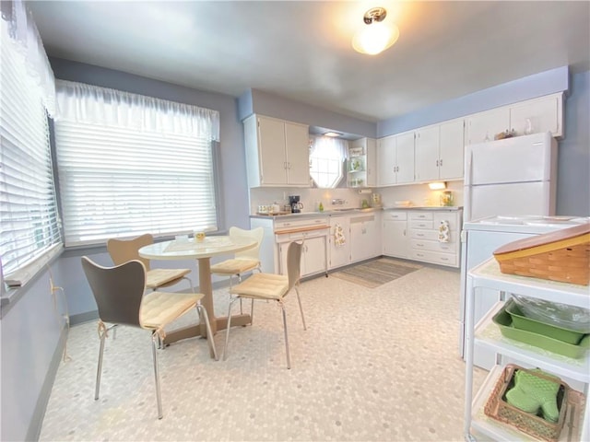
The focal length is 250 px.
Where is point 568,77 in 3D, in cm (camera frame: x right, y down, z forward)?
(297, -156, 271)

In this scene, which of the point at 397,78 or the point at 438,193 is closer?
the point at 397,78

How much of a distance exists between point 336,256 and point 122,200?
277 centimetres

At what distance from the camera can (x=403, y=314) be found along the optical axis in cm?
232

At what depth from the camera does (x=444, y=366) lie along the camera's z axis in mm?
1584

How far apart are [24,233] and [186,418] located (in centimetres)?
141

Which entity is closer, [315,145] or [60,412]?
[60,412]

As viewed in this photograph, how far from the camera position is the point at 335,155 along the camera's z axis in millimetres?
4516

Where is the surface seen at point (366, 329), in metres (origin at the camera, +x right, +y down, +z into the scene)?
(0.59, 0.90, 2.07)

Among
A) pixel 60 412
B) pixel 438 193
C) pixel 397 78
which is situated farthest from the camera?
pixel 438 193

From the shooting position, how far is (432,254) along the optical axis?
381 centimetres

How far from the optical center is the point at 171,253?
156 centimetres

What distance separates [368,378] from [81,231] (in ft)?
9.11

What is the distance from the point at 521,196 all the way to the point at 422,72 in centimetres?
172

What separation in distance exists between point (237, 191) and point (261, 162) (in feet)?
1.69

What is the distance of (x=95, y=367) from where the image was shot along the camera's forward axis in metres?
1.70

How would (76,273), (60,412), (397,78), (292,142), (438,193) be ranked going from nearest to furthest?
(60,412) → (76,273) → (397,78) → (292,142) → (438,193)

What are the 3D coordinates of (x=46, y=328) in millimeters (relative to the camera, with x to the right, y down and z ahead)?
(-1608, 695, 1612)

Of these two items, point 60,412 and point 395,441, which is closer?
point 395,441

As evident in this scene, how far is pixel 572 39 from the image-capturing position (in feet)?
7.31

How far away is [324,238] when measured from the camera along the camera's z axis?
3543 millimetres

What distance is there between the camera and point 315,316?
7.63 feet

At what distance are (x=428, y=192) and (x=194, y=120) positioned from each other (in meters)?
3.77
